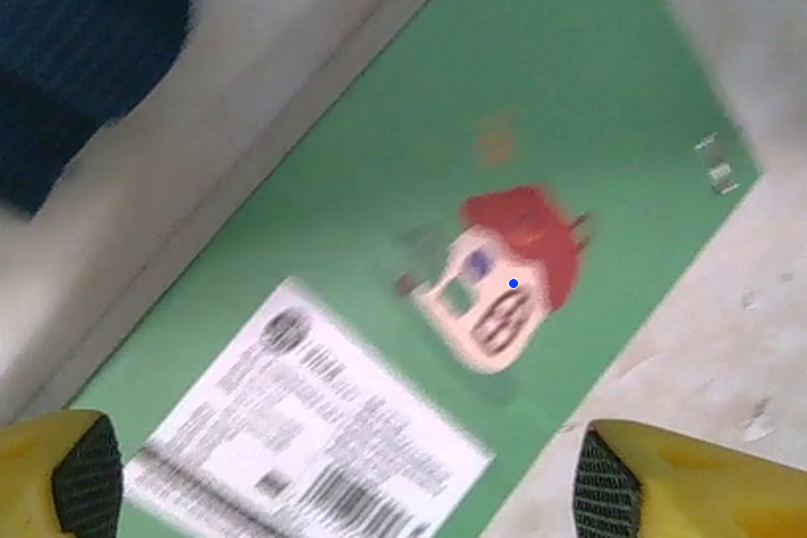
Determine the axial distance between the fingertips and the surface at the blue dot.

about 5.3 centimetres

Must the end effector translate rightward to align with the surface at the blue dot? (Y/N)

Y

